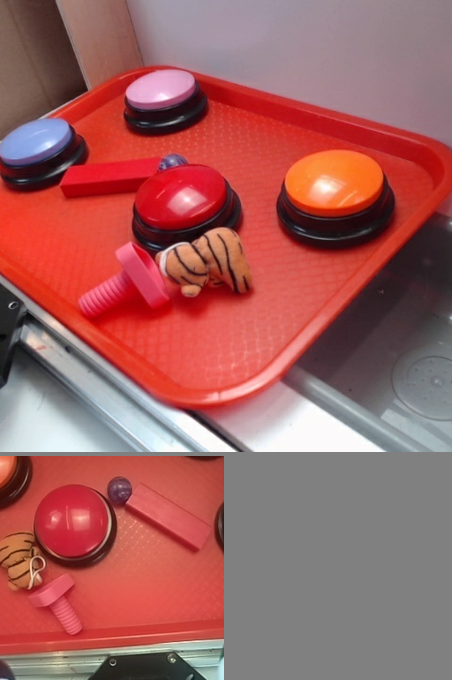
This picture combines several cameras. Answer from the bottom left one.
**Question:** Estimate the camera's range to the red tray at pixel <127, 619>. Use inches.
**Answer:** 11.2 in.

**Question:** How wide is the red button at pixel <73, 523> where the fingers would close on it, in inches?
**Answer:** 3.2 in.

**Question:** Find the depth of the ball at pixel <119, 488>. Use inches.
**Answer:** 10.5 in.

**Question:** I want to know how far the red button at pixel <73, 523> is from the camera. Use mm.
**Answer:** 251 mm.

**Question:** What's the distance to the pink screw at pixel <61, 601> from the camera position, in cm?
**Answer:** 26.8 cm.

